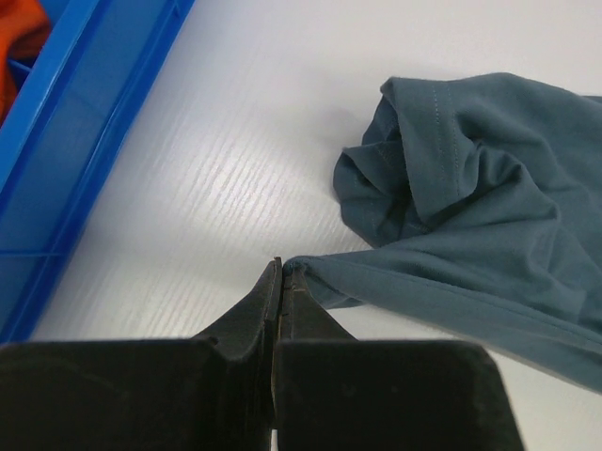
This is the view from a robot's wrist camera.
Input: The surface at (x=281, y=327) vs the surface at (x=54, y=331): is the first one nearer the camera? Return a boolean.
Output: True
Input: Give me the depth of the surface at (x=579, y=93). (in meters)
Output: 0.261 m.
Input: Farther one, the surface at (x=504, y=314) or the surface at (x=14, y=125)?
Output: The surface at (x=504, y=314).
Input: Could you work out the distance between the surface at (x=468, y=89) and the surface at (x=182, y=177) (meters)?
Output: 0.175 m.
